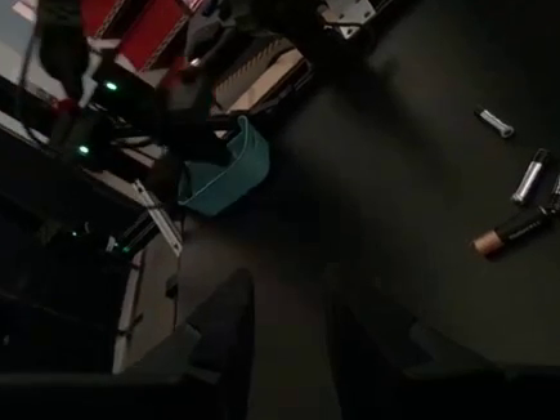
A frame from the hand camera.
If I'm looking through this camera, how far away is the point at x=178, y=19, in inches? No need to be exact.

About 96 inches.

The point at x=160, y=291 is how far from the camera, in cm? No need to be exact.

About 256 centimeters.

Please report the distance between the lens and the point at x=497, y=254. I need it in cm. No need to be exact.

About 32 centimeters.

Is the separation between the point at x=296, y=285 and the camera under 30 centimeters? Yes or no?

No.

